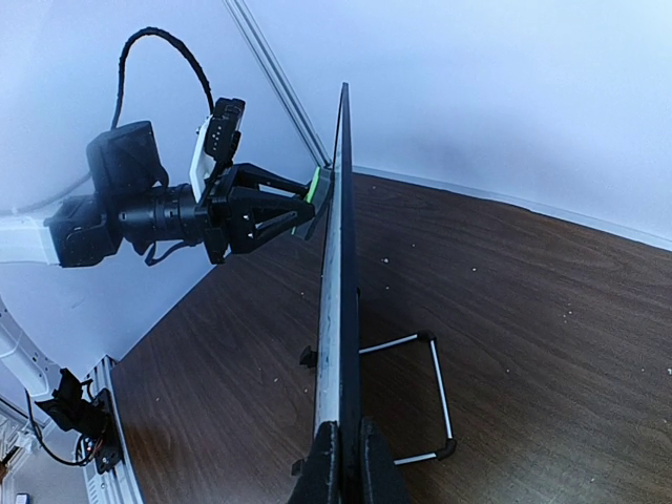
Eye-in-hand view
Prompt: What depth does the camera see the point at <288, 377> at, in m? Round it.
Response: 0.45

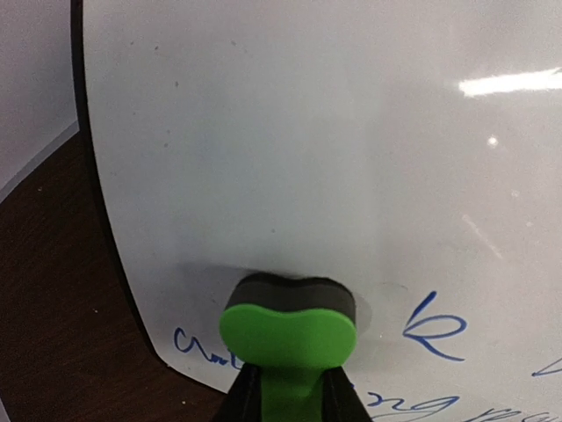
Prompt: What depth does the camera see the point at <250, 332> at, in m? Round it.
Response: 0.08

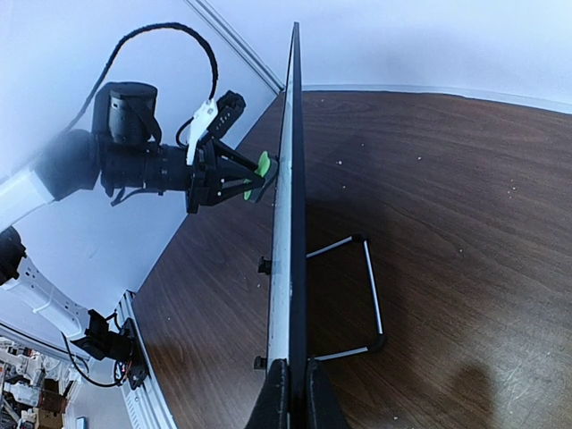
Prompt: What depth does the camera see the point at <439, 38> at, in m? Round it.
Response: 0.36

